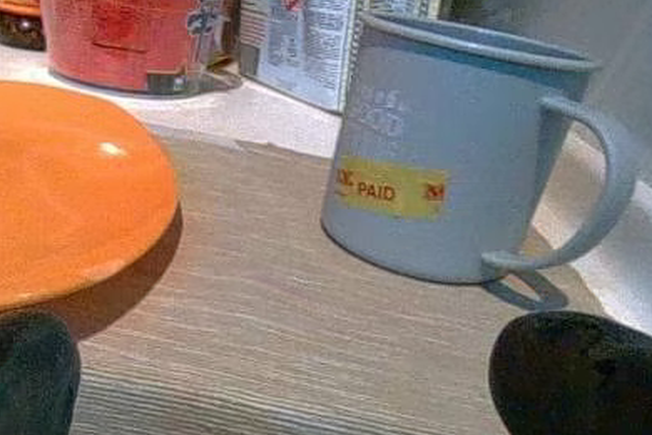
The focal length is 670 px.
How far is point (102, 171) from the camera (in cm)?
26.4
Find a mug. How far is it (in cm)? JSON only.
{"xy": [462, 111], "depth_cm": 21.3}
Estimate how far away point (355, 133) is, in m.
0.240
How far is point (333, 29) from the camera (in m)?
0.441
